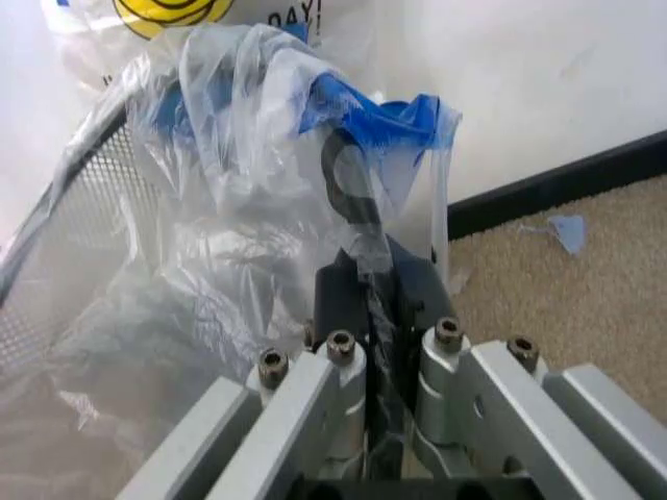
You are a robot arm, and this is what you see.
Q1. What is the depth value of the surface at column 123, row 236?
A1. Approximately 18.5 cm

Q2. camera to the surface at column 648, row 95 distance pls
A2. Approximately 38.7 cm

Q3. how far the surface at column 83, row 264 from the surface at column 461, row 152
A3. Approximately 39.9 cm

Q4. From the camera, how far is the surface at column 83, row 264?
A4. Approximately 18.4 cm

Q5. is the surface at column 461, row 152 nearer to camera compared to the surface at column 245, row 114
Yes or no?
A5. No

